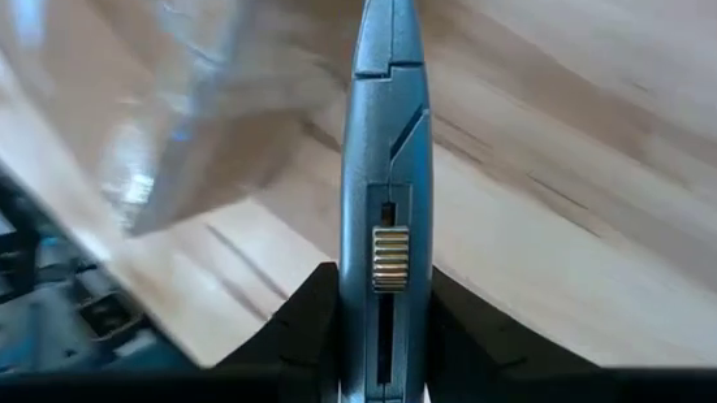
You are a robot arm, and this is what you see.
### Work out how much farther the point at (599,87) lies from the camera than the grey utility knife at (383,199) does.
90 millimeters

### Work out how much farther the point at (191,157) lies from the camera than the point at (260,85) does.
47 millimeters

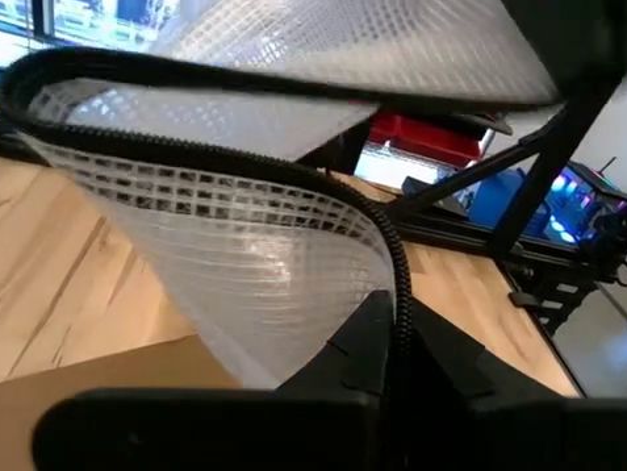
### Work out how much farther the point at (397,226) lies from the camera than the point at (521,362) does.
151 millimeters

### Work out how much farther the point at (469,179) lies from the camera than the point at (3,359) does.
266 millimeters

